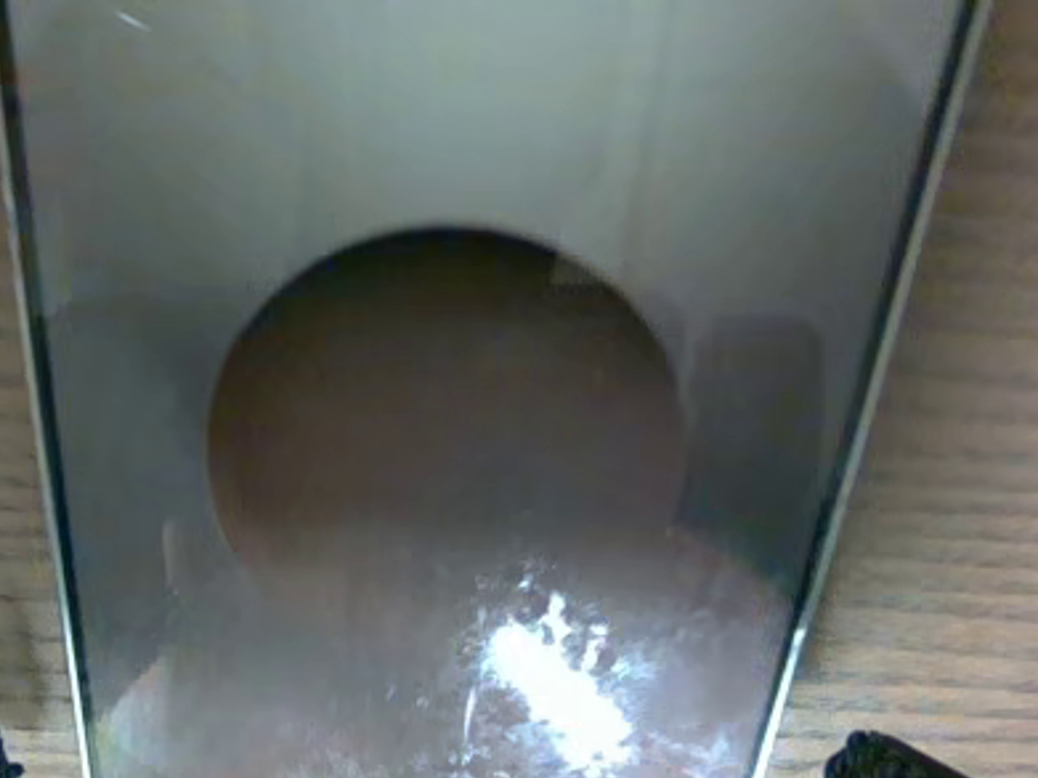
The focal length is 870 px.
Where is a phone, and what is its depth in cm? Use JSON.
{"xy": [468, 253], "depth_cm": 8.1}
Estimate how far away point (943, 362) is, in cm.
8.8
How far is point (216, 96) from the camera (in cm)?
7.5
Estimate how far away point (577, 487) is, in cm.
9.2
